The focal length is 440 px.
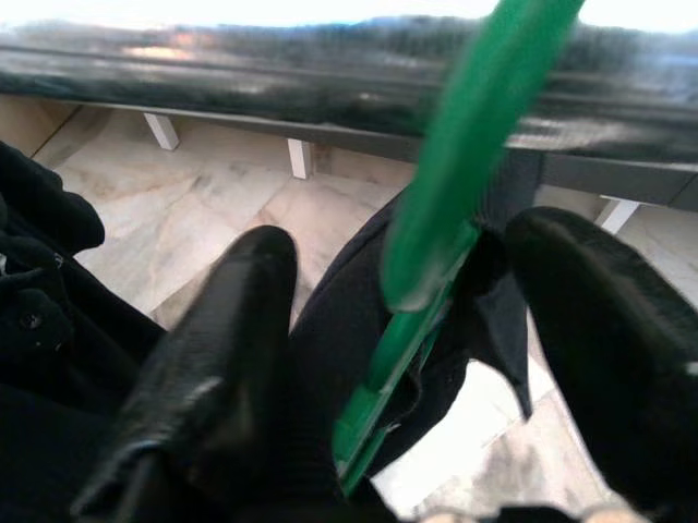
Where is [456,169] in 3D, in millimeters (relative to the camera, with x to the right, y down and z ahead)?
(15, -12, 64)

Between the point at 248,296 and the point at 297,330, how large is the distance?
0.035 meters

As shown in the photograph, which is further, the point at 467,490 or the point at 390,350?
the point at 467,490

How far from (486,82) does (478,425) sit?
0.834 metres

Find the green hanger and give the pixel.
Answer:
(436,252)

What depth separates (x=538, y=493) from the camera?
2.406ft

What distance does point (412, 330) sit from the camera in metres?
0.097

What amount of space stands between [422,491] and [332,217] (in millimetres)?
605

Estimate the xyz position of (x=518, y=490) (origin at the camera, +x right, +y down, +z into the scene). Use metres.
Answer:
(0.281, 0.406, 0.736)

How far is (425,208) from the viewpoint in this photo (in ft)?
0.218

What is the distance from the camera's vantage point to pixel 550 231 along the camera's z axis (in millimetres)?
82

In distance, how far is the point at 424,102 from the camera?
7.1cm

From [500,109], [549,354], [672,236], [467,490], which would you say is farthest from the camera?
[672,236]

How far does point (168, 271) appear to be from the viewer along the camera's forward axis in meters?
0.988

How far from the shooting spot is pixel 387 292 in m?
0.084

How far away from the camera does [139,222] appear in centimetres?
106.7
